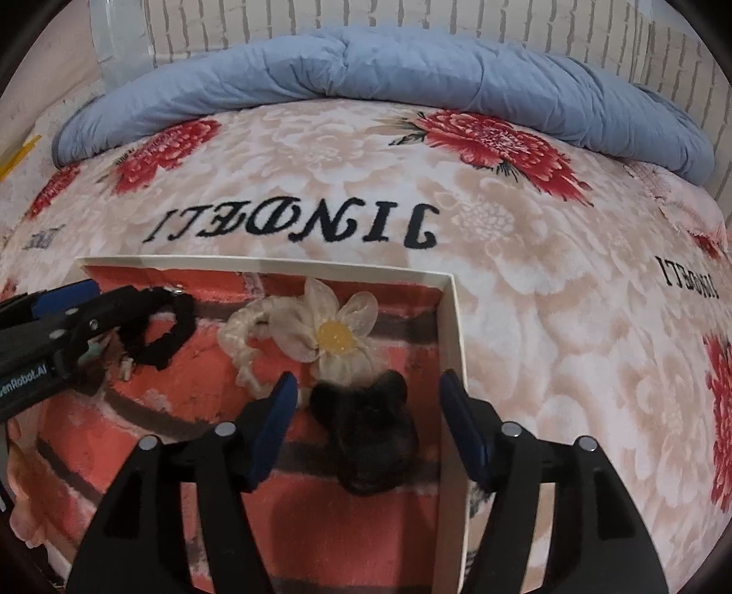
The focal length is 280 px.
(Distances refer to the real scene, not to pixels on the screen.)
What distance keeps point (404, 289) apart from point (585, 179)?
38.1 centimetres

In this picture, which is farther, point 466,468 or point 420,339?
point 420,339

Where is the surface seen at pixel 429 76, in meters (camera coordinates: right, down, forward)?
(0.107, -0.381, 0.360)

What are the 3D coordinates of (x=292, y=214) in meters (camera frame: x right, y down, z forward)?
(-0.062, -0.071, 0.221)

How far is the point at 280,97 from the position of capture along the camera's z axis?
1.346ft

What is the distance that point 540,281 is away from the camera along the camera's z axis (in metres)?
0.18

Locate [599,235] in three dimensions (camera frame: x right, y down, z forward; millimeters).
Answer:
(250, -70, 221)

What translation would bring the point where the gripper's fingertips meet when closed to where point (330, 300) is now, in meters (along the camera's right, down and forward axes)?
(-0.020, -0.036, 0.015)

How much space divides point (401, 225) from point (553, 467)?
19.4 cm

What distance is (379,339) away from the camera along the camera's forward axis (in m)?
0.16

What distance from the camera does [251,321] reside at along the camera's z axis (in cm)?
14.0

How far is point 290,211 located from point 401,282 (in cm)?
12.4

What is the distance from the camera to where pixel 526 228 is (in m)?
0.21

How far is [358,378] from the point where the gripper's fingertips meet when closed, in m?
0.008

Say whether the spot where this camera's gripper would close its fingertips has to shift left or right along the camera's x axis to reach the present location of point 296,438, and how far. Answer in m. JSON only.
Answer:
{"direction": "left", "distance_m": 0.037}

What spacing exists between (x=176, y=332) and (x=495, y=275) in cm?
22.0

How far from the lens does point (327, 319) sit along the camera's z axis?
0.454 feet

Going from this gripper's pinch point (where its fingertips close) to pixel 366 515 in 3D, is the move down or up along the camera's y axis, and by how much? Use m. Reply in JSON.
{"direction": "down", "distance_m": 0.067}

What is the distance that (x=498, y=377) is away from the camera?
0.15 metres

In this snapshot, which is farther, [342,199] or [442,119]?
[442,119]

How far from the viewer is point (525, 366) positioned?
151mm

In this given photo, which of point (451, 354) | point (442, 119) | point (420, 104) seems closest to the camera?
point (451, 354)

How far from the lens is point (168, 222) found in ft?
0.74

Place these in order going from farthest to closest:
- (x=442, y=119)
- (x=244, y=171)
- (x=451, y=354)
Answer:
(x=442, y=119) → (x=244, y=171) → (x=451, y=354)

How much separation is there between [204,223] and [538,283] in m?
0.28

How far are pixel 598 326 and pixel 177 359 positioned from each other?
29.2cm

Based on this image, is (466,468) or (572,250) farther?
(572,250)
